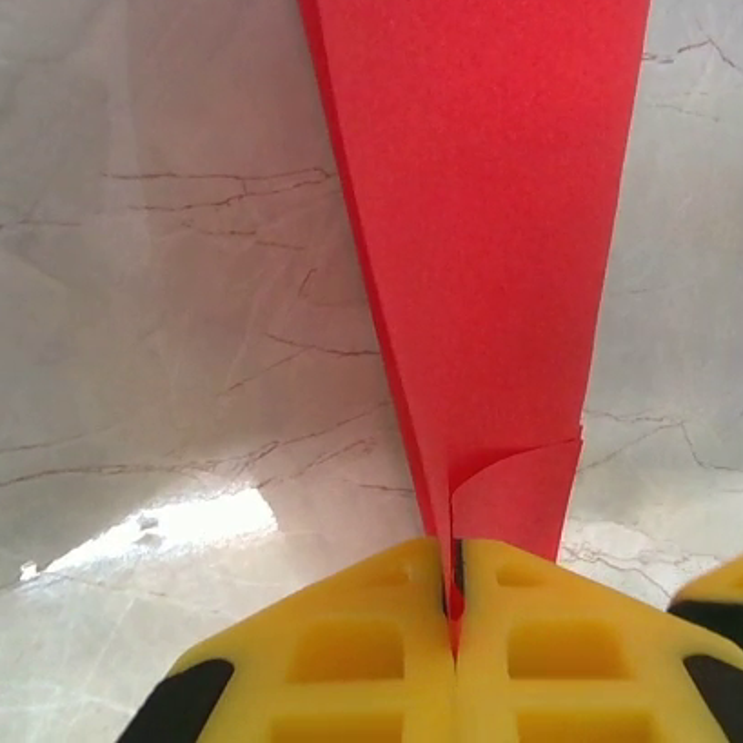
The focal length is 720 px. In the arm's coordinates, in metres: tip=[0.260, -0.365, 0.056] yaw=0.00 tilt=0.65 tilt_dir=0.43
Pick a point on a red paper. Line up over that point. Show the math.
Red paper: at (473, 2)
Going straight down, the gripper lands at: (330, 479)
Offset right in the image: about 0.024 m
Offset up in the image: about 0.078 m
Image right, in the arm's axes = (cos(yaw), sin(yaw)) = (cos(0.00), sin(0.00)) = (1.000, 0.000)
Image up, in the arm's axes = (-sin(yaw), cos(yaw)) = (0.000, 1.000)
Move = offset right * image right + offset up * image up = 0.024 * (1.000, 0.000) + 0.078 * (0.000, 1.000) = (0.024, 0.078) m
Goal = tip + move = (0.260, -0.365) + (0.024, 0.078) = (0.284, -0.287) m
Distance to move = sqrt(0.024^2 + 0.078^2) = 0.082 m
Already lined up (within 0.02 m)? 0.082 >= 0.02, so no
